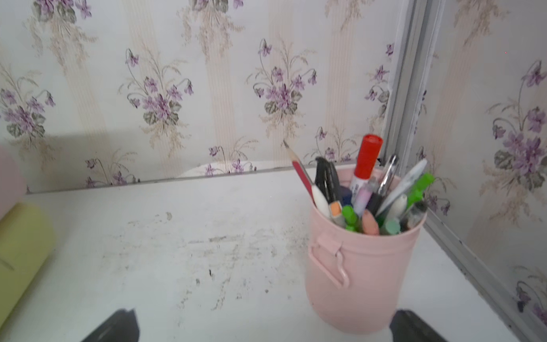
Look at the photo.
<question>how much farther is the spot at pixel (313,110) compared to the spot at pixel (174,217)
In centimeters, please. Tell me briefly.</question>
<answer>Depth-wise, the spot at pixel (313,110) exceeds the spot at pixel (174,217) by 13.3cm.</answer>
<question>how much farther is the spot at pixel (474,258) compared to the spot at pixel (383,277)
In centimeters, please. Tell me briefly.</question>
<answer>Depth-wise, the spot at pixel (474,258) exceeds the spot at pixel (383,277) by 16.3cm.</answer>
<question>how much farther is the spot at pixel (76,134) compared to the spot at pixel (252,243)
In centimeters, please. Tell me briefly.</question>
<answer>Depth-wise, the spot at pixel (76,134) exceeds the spot at pixel (252,243) by 11.0cm.</answer>
<question>I want to know how far the spot at pixel (319,93) is from the camera. In centimeters, please. Tell me briefly.</question>
<answer>Looking through the camera, the spot at pixel (319,93) is about 51.7cm away.</answer>
